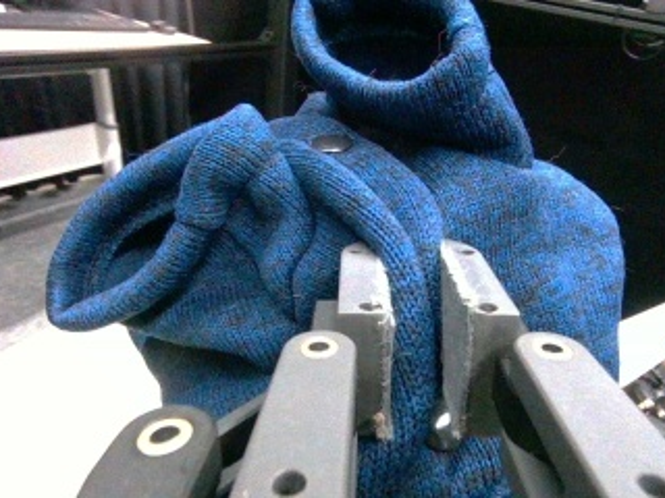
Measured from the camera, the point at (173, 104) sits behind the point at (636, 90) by 131.1 centimetres.
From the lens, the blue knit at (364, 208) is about 10.1 centimetres away.
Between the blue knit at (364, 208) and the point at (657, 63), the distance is 123.5 centimetres.
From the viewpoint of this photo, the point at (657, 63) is 98.5 centimetres away.
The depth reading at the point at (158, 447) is 5.7 centimetres.
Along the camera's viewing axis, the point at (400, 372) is 9.3 centimetres out.
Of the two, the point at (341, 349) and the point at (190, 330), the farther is the point at (190, 330).
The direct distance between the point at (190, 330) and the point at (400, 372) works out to 5.2 centimetres.
